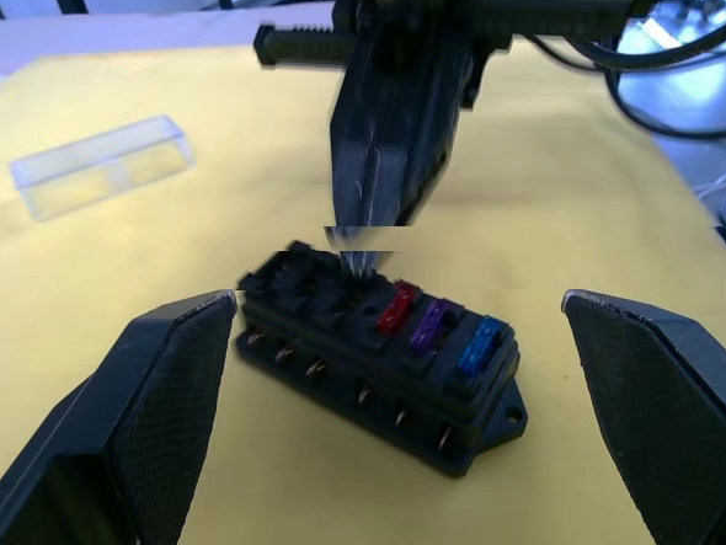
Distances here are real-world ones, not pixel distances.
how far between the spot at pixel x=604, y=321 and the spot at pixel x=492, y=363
57 mm
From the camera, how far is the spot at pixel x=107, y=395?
62 mm
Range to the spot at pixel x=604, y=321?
89 mm
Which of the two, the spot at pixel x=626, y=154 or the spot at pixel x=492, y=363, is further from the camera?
the spot at pixel x=626, y=154
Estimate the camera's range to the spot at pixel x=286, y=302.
159 mm
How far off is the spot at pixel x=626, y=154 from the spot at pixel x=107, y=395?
297 mm
